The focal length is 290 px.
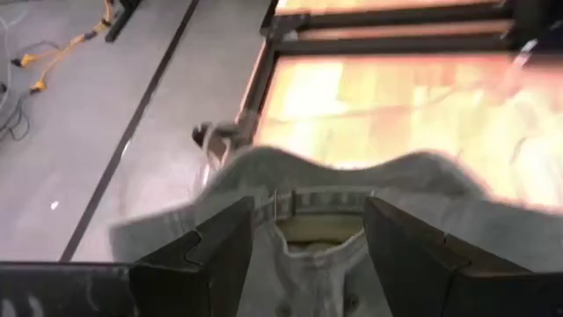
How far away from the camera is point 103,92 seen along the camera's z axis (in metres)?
1.812

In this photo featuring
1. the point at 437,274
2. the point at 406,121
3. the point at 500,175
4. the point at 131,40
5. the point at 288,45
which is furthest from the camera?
the point at 131,40

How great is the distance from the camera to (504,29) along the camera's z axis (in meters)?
0.336

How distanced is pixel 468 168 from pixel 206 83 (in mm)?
1553

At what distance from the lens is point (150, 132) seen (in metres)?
1.562

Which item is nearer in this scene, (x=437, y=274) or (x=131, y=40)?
(x=437, y=274)

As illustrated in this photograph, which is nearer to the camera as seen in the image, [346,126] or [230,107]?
[346,126]

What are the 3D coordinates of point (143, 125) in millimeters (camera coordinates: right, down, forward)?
(-793, -204, 1603)

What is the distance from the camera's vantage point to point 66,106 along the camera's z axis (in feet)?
6.054

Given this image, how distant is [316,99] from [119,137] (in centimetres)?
152.8

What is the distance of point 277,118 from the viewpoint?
392 millimetres

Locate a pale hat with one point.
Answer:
(334, 176)

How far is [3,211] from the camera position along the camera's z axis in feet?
5.053

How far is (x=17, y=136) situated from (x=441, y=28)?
2434mm

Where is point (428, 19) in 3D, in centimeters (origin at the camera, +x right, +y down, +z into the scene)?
(19.3, -18.9, 37.6)

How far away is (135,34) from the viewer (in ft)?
6.698

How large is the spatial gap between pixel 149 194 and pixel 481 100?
138.0 centimetres

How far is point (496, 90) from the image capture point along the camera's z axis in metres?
0.322
